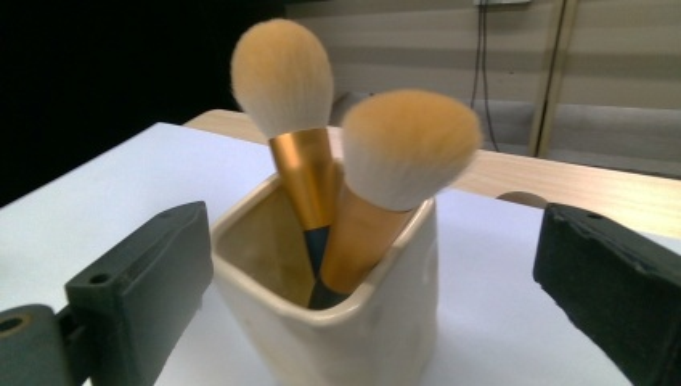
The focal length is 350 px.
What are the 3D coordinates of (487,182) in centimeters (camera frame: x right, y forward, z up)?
(14.4, 33.9, 0.9)

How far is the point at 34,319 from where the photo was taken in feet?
0.17

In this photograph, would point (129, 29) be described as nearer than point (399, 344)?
No

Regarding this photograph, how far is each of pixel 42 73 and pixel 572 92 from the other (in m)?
1.69

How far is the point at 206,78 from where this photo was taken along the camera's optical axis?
4.955 ft

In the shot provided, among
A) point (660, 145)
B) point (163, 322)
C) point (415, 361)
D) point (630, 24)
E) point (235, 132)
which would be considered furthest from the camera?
point (660, 145)

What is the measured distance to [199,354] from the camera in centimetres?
22.6

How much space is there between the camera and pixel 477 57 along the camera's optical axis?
1.26 metres

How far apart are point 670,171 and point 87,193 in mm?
1669

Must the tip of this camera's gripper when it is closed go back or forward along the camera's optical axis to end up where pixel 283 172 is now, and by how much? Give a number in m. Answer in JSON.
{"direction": "forward", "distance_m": 0.050}

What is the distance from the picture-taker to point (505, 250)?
0.25 metres

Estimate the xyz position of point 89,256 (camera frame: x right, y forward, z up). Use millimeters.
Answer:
(-237, 327, -61)

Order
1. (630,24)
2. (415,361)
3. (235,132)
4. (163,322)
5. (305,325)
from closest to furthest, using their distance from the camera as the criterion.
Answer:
(163,322) → (305,325) → (415,361) → (235,132) → (630,24)

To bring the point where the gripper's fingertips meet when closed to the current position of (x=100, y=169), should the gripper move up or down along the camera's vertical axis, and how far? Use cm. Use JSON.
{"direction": "up", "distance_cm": 3.7}

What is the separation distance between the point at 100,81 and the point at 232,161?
3.448ft

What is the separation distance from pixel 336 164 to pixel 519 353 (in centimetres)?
14.5

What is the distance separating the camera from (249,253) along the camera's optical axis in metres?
0.17

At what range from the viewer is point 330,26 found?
4.907ft

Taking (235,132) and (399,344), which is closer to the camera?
(399,344)

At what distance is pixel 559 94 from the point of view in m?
1.22

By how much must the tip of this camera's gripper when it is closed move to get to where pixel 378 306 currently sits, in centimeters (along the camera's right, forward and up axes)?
(0.4, 0.5, -3.2)

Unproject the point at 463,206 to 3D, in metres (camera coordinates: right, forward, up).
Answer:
(0.103, 0.292, -0.012)

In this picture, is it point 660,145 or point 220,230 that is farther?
point 660,145

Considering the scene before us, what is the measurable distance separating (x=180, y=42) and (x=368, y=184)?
154.9cm

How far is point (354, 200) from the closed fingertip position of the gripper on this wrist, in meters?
0.008

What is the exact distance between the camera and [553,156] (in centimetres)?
139.7

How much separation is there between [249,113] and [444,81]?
136.7 cm
